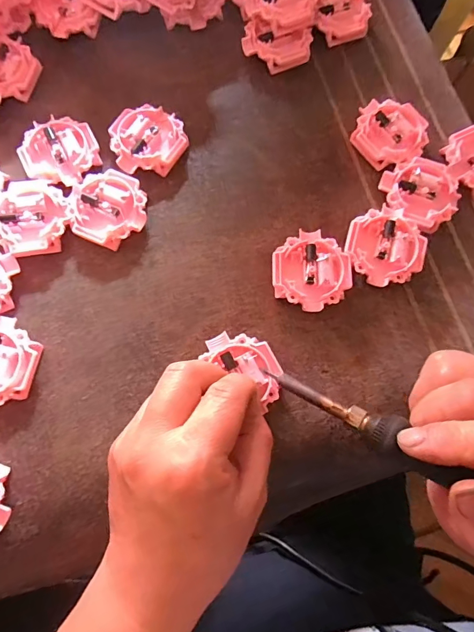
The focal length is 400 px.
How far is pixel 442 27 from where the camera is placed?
3.240ft

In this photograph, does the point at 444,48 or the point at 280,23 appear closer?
the point at 280,23

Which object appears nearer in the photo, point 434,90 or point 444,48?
point 434,90

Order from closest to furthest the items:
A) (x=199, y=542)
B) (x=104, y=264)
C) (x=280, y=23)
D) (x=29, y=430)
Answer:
1. (x=199, y=542)
2. (x=29, y=430)
3. (x=104, y=264)
4. (x=280, y=23)

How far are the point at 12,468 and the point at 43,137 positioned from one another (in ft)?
0.734

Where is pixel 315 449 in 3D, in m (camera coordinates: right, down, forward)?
(0.050, 0.085, 0.253)

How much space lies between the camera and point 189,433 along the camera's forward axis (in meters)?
0.184

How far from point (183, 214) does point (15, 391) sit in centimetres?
15.9

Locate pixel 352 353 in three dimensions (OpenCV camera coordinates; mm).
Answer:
(77, 25, 265)

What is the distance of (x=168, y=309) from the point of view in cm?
26.9

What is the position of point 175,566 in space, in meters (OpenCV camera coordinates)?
(-0.028, 0.113, 0.180)

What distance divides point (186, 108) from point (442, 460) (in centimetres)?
29.4

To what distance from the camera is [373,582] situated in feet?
0.968

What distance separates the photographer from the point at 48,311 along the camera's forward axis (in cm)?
26.5

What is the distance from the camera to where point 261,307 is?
0.272 meters

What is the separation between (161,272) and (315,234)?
0.109m

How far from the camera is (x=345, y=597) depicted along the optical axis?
29.5 centimetres

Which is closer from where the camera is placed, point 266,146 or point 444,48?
point 266,146

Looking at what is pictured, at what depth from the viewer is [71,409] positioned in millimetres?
251

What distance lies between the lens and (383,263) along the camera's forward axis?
26.9cm

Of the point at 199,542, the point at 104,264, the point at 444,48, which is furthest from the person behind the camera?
the point at 444,48

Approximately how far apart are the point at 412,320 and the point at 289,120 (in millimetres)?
180

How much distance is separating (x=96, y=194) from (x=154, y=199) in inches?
1.56
